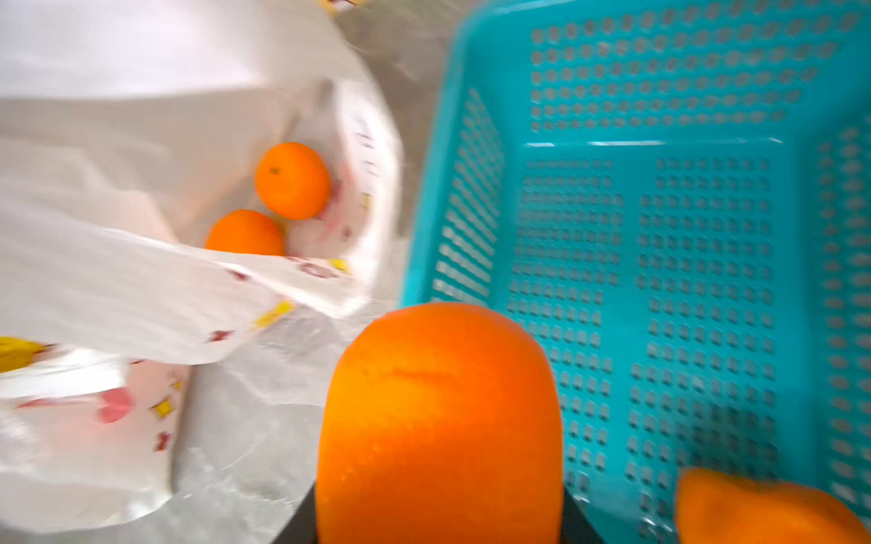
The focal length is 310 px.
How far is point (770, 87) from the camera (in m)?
0.20
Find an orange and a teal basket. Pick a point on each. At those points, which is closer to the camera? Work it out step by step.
Orange: pixel (291, 178), depth ~ 29.7 cm
Teal basket: pixel (645, 197), depth ~ 24.0 cm
Depths: 24.0 < 29.7
Closer to the camera: teal basket
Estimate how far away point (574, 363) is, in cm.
22.7
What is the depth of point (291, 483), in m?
0.28
